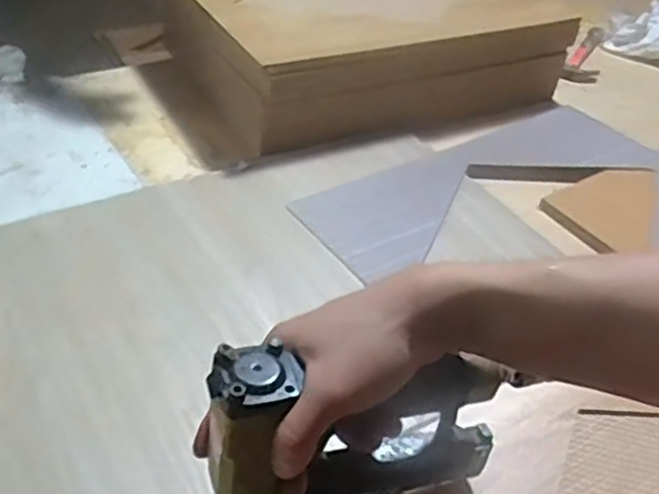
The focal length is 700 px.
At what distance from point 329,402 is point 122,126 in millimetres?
768

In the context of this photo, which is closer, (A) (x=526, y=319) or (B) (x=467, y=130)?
(A) (x=526, y=319)

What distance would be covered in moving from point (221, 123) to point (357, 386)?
0.75 metres

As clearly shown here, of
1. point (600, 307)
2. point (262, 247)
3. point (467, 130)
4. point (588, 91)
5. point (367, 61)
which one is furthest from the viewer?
point (588, 91)

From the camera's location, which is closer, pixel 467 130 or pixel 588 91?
pixel 467 130

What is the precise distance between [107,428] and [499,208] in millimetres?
597

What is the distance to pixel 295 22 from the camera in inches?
40.06

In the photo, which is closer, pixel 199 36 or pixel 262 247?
pixel 262 247

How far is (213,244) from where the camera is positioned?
2.669 feet

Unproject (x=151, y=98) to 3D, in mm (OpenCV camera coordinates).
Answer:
(-279, -231, 1077)

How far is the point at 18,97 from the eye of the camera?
1016mm

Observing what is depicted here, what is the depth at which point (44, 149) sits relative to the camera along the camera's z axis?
0.94 m

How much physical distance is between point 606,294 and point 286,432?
16.9 cm

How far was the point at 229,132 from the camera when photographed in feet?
3.35

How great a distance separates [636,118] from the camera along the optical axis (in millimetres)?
1422

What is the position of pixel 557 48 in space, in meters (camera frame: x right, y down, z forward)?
(0.392, -0.343, 1.210)

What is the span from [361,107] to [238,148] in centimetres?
18.8

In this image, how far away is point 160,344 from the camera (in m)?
0.69

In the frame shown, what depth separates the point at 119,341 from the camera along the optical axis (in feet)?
2.26

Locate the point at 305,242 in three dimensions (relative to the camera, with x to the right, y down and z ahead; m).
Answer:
(-0.030, -0.005, 0.848)

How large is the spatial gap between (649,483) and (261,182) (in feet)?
1.89

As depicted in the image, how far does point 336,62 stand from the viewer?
947 millimetres

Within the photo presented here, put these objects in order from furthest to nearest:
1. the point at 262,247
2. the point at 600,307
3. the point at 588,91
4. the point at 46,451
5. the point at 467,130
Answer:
the point at 588,91 > the point at 467,130 > the point at 262,247 > the point at 46,451 > the point at 600,307
